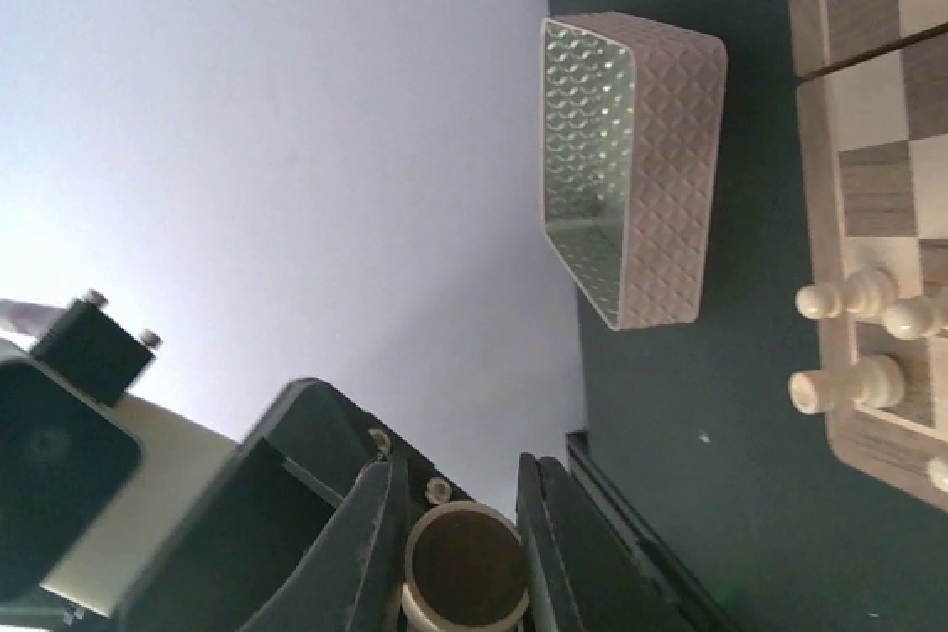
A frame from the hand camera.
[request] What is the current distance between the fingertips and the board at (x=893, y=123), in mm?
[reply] 189
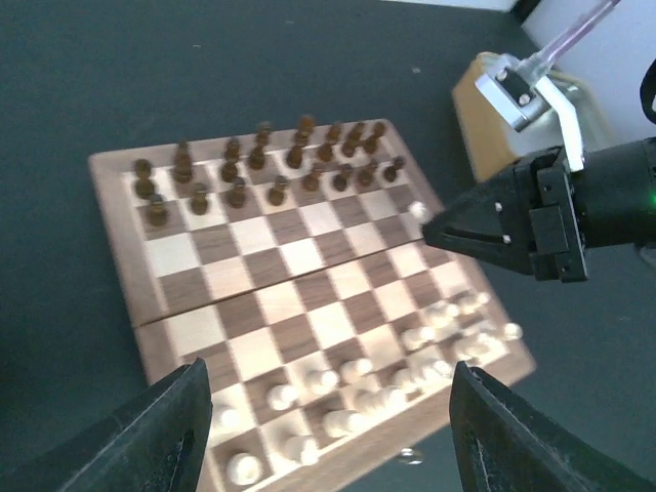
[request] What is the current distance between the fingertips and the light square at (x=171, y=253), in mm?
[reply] 226
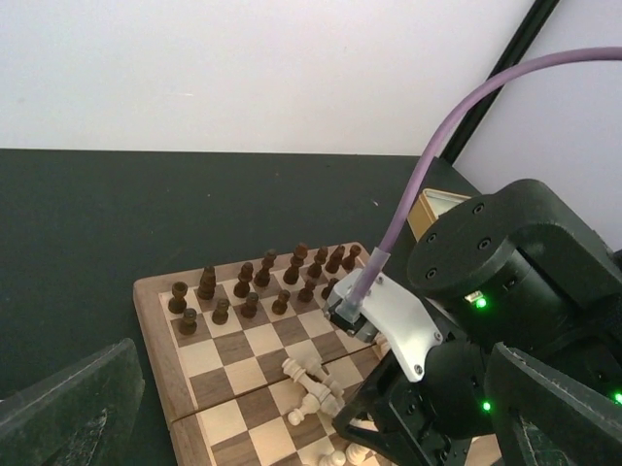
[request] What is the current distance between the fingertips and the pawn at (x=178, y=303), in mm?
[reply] 287
